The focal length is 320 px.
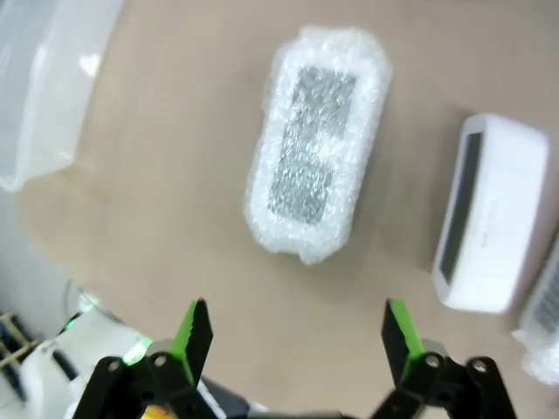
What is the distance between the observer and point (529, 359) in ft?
0.62

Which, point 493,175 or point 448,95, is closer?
point 493,175

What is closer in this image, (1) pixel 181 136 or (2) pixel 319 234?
(2) pixel 319 234

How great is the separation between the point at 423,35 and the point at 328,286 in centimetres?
23.8

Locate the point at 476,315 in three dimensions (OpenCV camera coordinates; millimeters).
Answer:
(183, 92, 246)

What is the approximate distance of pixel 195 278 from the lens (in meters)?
0.33

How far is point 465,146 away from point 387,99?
7.3 cm

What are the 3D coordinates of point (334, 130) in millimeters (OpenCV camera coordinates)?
(37, -58, 206)

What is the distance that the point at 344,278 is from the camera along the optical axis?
0.911 ft

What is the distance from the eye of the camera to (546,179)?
0.20 m

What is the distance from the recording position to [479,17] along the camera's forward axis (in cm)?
19.4

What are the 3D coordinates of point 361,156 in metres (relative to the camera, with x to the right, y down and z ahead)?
(0.055, -0.041, 0.206)

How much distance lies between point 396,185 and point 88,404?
0.816 feet

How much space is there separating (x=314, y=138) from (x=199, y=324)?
14.3 cm

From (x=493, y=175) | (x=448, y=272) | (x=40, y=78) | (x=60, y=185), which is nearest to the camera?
(x=493, y=175)

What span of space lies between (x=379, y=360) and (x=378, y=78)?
0.839 ft

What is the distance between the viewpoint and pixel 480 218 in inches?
6.70

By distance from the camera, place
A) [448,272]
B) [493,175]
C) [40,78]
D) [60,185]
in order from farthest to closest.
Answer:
[60,185], [40,78], [448,272], [493,175]

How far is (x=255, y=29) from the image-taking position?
25.5 centimetres

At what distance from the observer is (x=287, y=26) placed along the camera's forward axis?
9.70 inches

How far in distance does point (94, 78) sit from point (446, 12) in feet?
1.26

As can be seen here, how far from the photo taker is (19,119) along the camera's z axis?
358 millimetres

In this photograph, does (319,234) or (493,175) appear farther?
(319,234)
